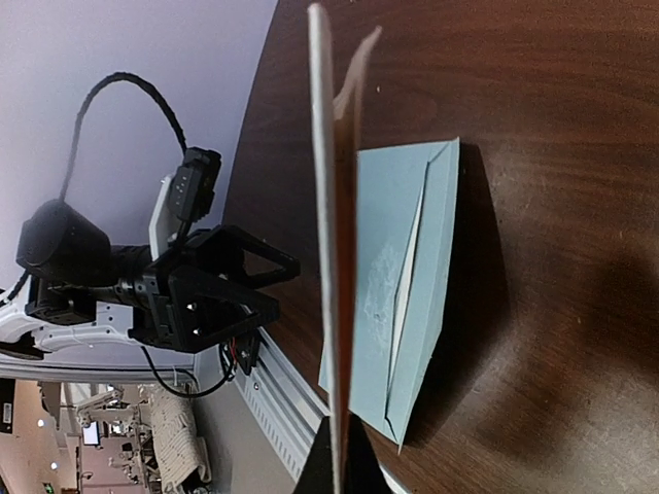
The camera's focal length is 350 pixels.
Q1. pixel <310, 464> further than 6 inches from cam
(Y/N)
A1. N

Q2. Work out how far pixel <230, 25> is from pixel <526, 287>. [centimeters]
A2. Close to 65.1 centimeters.

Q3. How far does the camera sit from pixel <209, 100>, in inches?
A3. It's 22.5 inches away.

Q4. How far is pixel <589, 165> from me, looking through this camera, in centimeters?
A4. Around 14.2 centimeters.

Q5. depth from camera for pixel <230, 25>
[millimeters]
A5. Approximately 548 millimeters.

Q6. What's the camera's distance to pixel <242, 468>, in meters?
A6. 0.466 meters, roughly.

